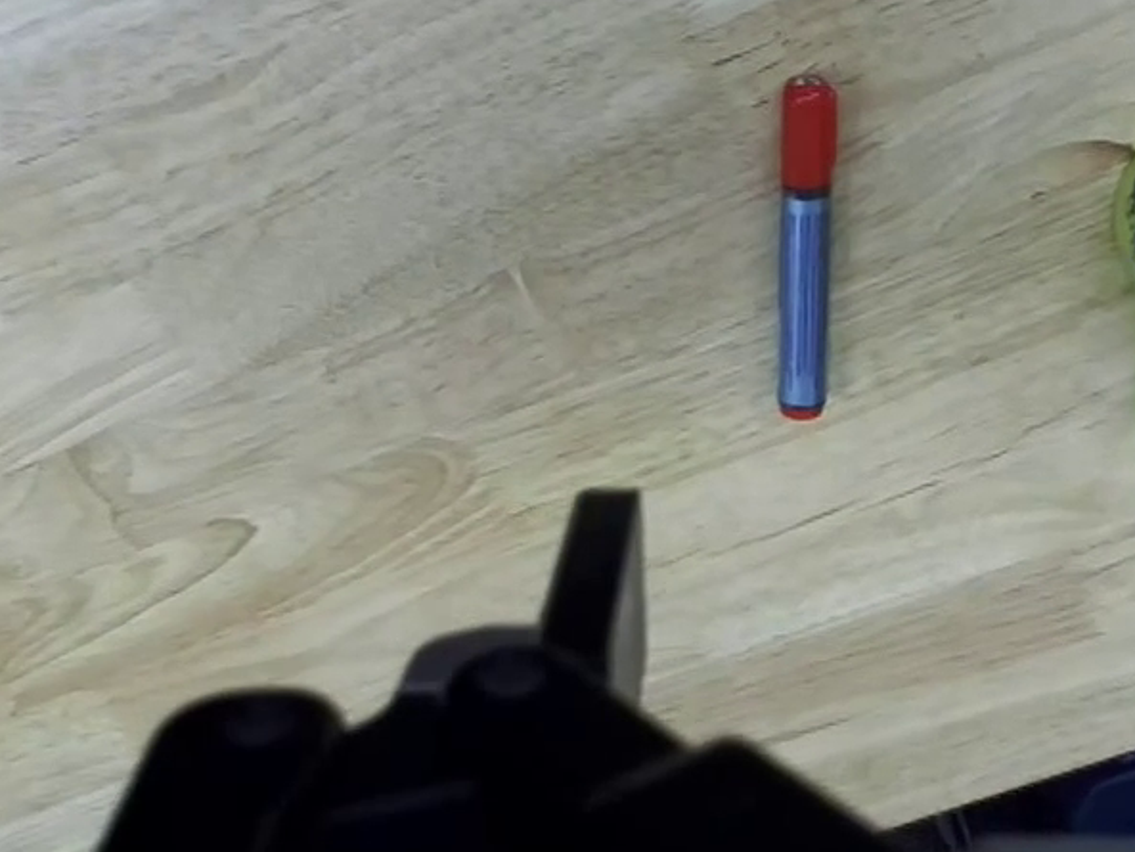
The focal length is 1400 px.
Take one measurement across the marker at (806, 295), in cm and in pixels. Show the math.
Actual span ≈ 13.0 cm
Endpoints: (805, 420), (810, 75)
Span in the image = √((810 - 805)² + (420 - 75)²) = 345 px
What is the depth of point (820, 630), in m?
0.601
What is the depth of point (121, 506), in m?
0.561
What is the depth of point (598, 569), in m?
0.136
